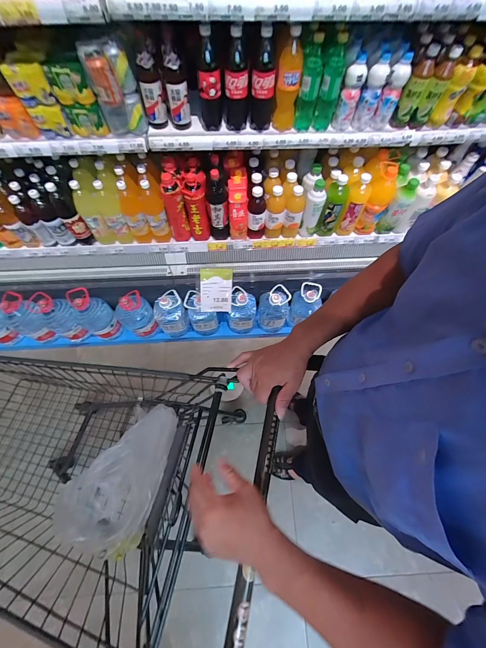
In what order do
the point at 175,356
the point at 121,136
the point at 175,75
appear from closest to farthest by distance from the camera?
the point at 175,75, the point at 121,136, the point at 175,356

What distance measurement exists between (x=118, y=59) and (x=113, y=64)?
0.02 metres

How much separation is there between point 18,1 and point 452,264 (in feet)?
3.43

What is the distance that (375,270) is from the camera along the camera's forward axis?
1.497 ft

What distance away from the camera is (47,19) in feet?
2.13

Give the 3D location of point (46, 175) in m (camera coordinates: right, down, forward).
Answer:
(-0.781, -0.588, 1.069)

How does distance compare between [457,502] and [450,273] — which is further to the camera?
[450,273]

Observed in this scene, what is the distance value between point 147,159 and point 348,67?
754mm

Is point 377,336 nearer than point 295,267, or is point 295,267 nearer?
point 377,336

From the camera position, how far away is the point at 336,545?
1.08 metres

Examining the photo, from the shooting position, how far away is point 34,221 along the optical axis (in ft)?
3.56

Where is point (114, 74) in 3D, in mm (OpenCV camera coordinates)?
(-360, -700, 755)

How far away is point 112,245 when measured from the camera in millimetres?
1200

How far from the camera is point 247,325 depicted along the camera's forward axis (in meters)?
1.33

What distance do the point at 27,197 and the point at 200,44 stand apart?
82.2cm

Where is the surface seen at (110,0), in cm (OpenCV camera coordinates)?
(-31.2, -76.1, 63.5)

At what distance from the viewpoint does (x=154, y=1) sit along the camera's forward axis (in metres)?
0.60

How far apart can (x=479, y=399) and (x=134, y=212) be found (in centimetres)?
125.5

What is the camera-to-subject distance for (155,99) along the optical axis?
836mm

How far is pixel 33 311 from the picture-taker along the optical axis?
45.79 inches

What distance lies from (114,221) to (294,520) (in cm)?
143.9

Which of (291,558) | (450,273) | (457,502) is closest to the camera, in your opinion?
(457,502)

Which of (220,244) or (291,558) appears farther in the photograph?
(220,244)
